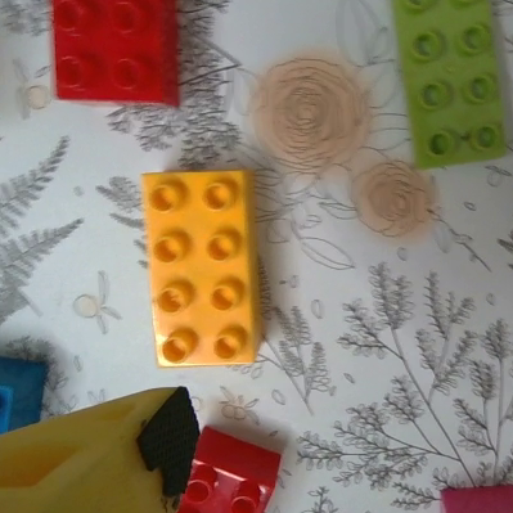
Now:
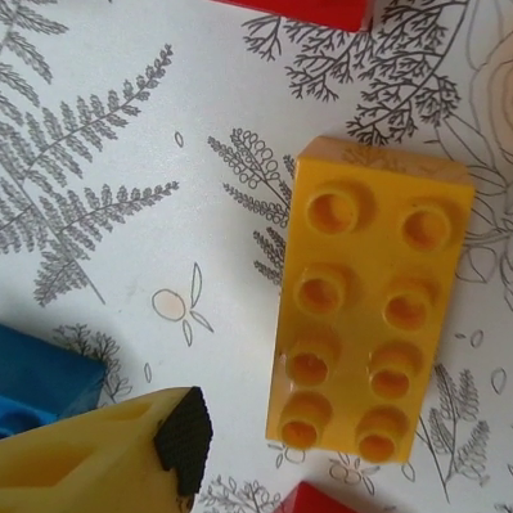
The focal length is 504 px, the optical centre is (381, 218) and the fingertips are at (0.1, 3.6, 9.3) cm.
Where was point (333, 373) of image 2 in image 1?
[189, 306]
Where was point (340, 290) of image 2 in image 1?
[178, 245]
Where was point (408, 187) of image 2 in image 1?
[205, 177]
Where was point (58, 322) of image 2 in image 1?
[8, 338]
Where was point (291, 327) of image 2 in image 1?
[156, 278]
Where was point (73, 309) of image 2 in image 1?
[18, 325]
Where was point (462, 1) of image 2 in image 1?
[227, 81]
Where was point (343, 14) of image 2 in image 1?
[149, 94]
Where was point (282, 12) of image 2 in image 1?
[116, 99]
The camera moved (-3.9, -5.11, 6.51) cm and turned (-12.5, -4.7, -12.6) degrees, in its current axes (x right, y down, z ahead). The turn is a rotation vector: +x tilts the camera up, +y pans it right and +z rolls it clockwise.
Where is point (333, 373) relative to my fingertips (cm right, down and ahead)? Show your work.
Match in image 1: (189, 306)
Lens distortion: small
Without the rotation = (189, 306) rotated by (12.5, 4.7, 12.6) degrees = (234, 157)
Shift in y = 157 - 373 = -216 px
Pixels from centre = 157 - 218 = -61 px
Depth = (focal length * move down - pixels from centre * move ahead) / shift = (504 * (-5.11) - (-61) * 6.51) / (-216) = (-2575.44 - (-397.11)) / (-216) = -2178.33 / (-216) = 10.1 cm
Right of the camera = (x - centre x) * depth / focal length = (333 - 381) * 10.1 / 504 = -1.0 cm
Down from the camera = (y - centre y) * depth / focal length = (373 - 218) * 10.1 / 504 = 3.1 cm
From the fingertips = (right, down, depth) - fingertips = (-1.0, 3.1, 10.1) - (0.1, 3.6, 9.3) = (-1.1, -0.5, 0.8) cm
Between the fingers? maybe
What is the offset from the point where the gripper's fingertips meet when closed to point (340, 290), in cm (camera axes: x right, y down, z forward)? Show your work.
Match in image 1: (178, 245)
Lens distortion: small
Without the rotation = (178, 245) rotated by (12.5, 4.7, 12.6) degrees = (232, 95)
Shift in y = 95 - 290 = -195 px
Pixels from centre = 95 - 218 = -123 px
Depth = (focal length * move down - pixels from centre * move ahead) / shift = (504 * (-5.11) - (-123) * 6.51) / (-195) = (-2575.44 - (-800.73)) / (-195) = -1774.71 / (-195) = 9.1 cm
Right of the camera = (x - centre x) * depth / focal length = (340 - 381) * 9.1 / 504 = -0.7 cm
Down from the camera = (y - centre y) * depth / focal length = (290 - 218) * 9.1 / 504 = 1.3 cm
From the fingertips = (right, down, depth) - fingertips = (-0.7, 1.3, 9.1) - (0.1, 3.6, 9.3) = (-0.8, -2.3, -0.2) cm
Between the fingers? no
